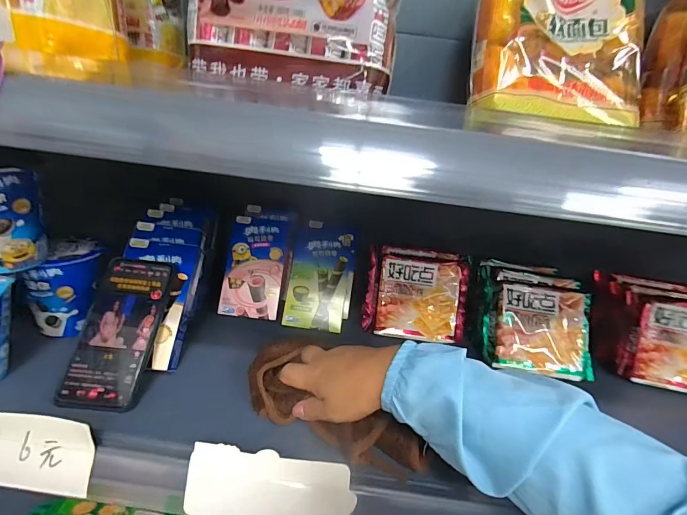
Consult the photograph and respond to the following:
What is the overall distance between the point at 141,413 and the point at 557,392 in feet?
1.262

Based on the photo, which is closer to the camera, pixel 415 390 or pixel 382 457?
pixel 415 390

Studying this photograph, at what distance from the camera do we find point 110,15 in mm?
259

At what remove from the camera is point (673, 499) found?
0.678 ft

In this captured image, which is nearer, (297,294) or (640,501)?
(640,501)

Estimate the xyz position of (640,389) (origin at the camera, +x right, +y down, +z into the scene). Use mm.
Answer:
(449, 199, 524)

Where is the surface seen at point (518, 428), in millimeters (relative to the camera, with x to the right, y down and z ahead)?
(126, 123, 249)

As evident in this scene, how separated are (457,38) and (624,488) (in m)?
0.497

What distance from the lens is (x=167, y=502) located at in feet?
1.091

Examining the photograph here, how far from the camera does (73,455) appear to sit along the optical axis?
0.308 meters

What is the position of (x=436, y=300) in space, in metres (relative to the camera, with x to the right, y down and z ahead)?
(0.140, 0.066, 0.525)

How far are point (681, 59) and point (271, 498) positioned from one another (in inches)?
24.88

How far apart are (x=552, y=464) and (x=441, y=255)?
0.359m

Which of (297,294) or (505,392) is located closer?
(505,392)

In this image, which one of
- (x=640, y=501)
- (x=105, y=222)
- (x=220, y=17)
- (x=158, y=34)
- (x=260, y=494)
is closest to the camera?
(x=640, y=501)

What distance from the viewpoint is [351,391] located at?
1.029 ft

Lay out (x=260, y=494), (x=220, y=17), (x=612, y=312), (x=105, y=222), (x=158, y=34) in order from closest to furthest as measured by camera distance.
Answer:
1. (x=220, y=17)
2. (x=260, y=494)
3. (x=158, y=34)
4. (x=105, y=222)
5. (x=612, y=312)

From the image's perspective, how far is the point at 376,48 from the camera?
0.273m

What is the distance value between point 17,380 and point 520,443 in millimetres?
486

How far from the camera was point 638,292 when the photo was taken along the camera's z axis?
0.512 metres

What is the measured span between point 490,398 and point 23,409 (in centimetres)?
41.1

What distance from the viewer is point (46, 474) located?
12.09 inches

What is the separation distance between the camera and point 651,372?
48.4cm
